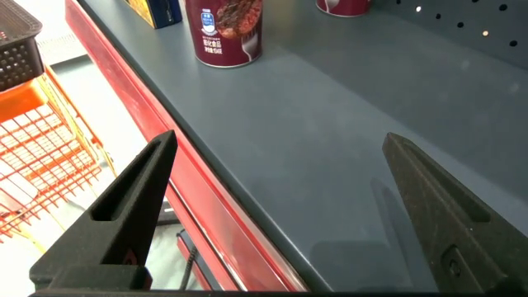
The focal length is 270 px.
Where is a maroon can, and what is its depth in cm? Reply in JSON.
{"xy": [224, 20], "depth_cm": 22.8}
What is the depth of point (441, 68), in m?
0.264
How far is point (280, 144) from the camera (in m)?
0.198
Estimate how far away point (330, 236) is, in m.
0.154
